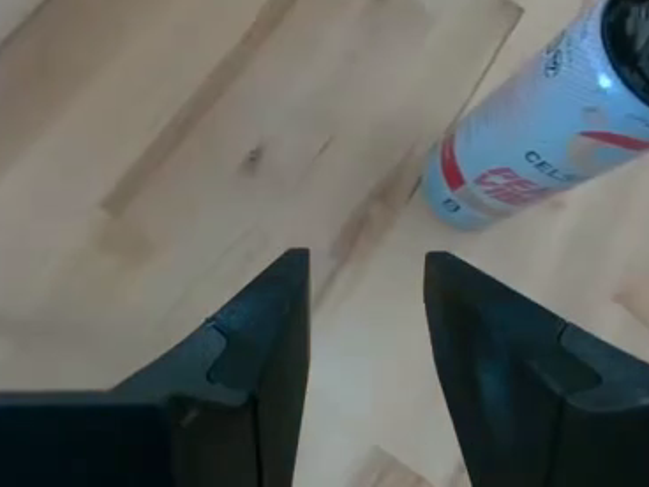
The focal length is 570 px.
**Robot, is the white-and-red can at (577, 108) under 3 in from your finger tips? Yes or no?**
no

